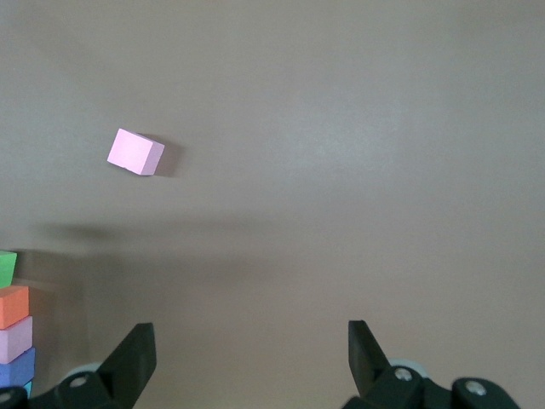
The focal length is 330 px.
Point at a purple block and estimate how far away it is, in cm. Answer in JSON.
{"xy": [15, 374], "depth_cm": 60.3}
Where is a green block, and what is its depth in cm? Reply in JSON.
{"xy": [8, 257], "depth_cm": 61.3}
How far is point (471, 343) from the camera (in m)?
0.63
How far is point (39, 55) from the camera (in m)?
0.59
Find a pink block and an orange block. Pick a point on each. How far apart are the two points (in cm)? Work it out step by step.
Pink block: pixel (137, 153), depth: about 54.8 cm
Orange block: pixel (14, 296), depth: about 60.0 cm
Gap in the image plane: about 35.6 cm
Depth gap = 60.0 - 54.8 = 5.2 cm
Total distance = sqrt(gap in the image plane^2 + depth gap^2) = sqrt(35.6^2 + 5.2^2) = 36.0 cm
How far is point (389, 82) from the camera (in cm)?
58.2
